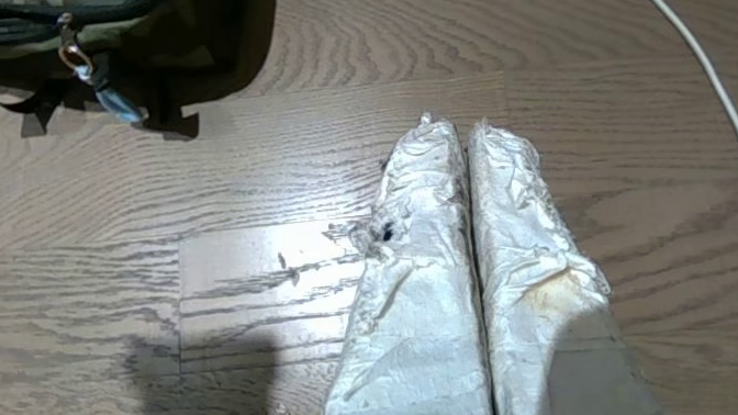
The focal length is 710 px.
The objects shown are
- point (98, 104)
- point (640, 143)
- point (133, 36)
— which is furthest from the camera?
point (98, 104)

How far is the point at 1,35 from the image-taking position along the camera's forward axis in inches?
23.10

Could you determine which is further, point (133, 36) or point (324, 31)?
point (324, 31)

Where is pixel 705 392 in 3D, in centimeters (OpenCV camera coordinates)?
(29.1, 16.0, 60.4)

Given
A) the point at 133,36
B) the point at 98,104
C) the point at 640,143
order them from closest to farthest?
the point at 133,36 → the point at 640,143 → the point at 98,104

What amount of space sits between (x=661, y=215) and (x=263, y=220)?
0.370m

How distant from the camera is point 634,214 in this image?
639mm

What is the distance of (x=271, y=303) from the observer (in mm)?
665

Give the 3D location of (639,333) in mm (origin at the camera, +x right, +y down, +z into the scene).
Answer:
(239, 112, 620)

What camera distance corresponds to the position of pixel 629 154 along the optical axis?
0.651m

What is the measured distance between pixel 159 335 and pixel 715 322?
0.502 m

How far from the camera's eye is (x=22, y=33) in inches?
22.93

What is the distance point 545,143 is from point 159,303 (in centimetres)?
39.2

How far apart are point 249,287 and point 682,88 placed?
44.9 cm

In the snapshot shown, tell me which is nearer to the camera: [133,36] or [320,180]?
[133,36]

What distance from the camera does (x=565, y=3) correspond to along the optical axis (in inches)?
27.17

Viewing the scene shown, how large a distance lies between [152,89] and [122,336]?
0.232m

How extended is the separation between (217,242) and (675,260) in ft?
1.385

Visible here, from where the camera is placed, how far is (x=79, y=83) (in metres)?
0.705

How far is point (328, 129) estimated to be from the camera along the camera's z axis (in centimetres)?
69.3

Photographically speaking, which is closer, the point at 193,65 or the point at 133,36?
the point at 133,36

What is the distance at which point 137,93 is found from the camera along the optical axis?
2.161 ft

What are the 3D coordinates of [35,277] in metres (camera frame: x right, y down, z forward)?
(-0.320, 0.067, 0.697)
